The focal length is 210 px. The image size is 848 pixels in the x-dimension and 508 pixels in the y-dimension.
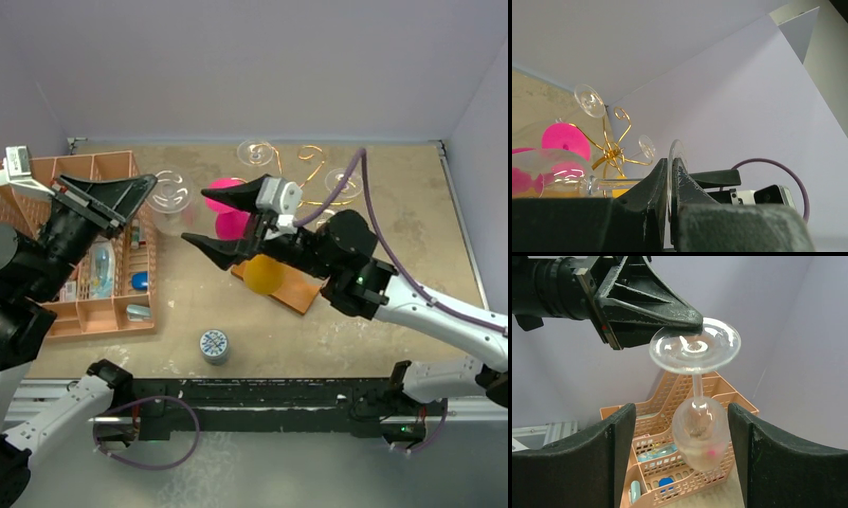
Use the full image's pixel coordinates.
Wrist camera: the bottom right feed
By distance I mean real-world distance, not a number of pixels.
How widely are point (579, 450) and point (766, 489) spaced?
0.238 ft

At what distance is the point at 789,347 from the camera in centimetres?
76.8

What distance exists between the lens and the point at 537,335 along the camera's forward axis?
1.766ft

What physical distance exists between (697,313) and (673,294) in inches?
1.19

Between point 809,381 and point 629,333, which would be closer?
point 629,333

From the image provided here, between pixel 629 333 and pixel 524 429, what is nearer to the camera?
pixel 629 333

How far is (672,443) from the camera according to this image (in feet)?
2.17

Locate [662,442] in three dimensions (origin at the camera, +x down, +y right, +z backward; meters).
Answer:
(0.185, -0.065, -0.656)

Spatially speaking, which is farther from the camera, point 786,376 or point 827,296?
point 786,376

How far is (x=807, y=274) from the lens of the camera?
68.6 centimetres

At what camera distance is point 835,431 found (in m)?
0.63

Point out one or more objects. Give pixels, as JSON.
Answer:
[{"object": "wine glass", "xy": [700, 434]}]

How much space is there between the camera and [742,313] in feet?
2.31

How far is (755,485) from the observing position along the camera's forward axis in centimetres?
9.5

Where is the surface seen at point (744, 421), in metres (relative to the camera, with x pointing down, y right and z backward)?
(0.019, 0.032, -0.109)

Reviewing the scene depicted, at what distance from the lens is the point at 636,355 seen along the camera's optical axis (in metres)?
0.66

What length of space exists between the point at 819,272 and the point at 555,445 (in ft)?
2.76

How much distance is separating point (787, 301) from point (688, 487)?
0.70 meters
